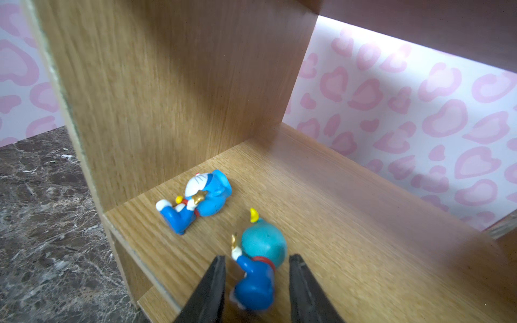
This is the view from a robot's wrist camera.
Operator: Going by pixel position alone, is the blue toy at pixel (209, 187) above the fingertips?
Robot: Yes.
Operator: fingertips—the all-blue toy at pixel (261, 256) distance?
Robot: 0.4 cm.
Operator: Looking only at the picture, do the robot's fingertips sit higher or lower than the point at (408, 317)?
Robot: Higher.
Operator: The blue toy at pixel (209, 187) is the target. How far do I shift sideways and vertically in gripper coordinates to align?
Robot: 3.2 cm to the left and 2.0 cm up.
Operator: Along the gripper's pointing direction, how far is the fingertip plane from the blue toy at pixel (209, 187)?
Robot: 3.7 cm.
